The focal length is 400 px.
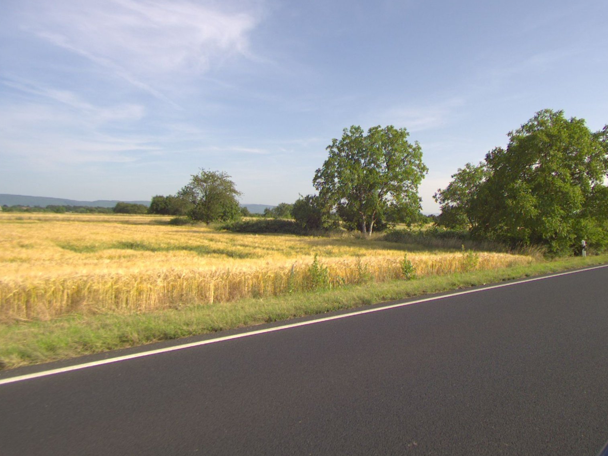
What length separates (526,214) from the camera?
22.7 m

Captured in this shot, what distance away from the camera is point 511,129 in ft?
93.9

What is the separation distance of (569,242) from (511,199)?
6.44 meters

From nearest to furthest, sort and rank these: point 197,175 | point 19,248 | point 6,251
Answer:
point 6,251 < point 19,248 < point 197,175

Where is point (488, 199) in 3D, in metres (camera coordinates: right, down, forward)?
(12.65, -1.90, 26.86)

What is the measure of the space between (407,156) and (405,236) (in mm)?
9313

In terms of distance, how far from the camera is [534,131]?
23.3 m

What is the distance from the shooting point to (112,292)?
837cm

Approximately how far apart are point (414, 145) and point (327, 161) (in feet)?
29.1

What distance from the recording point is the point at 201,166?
202 ft

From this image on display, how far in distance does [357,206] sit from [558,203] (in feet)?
59.8

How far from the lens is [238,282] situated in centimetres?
1006

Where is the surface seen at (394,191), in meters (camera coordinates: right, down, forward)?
(8.68, -3.35, 37.77)

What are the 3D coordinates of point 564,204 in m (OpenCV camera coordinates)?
(14.86, -1.27, 22.18)

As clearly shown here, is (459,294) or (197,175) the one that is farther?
(197,175)

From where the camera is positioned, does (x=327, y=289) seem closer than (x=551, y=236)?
Yes

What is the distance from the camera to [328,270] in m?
11.5

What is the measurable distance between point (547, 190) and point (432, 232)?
9.18m

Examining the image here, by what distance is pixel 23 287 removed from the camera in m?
7.58

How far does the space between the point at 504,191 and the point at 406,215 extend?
1150 centimetres

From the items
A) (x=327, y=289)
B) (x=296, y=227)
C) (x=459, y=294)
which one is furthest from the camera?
(x=296, y=227)

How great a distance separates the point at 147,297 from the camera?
8.68 meters

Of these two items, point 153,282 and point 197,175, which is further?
point 197,175
